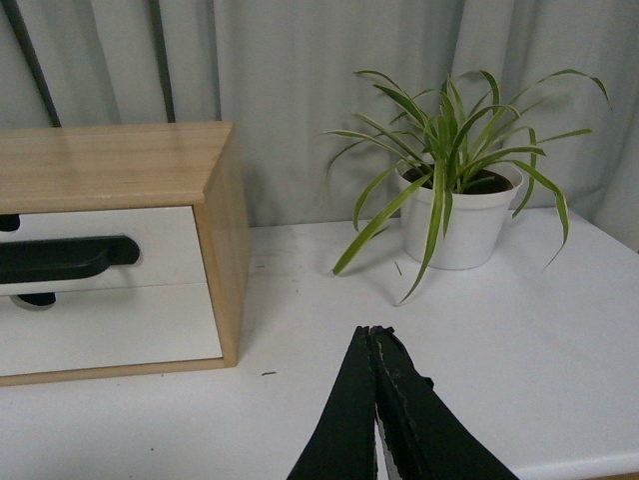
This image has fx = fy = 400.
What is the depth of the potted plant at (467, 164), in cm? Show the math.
Physical size ~ 29.4 cm
Edge pixels: (467, 73), (468, 267)
Apparent size = sqrt((468 - 467)**2 + (267 - 73)**2) = 194 px
Depth = focal length * physical size / apparent size = 400 * 29.4 / 194 = 60.6 cm
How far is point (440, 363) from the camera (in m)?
0.442
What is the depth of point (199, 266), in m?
0.368
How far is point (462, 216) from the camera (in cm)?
53.9
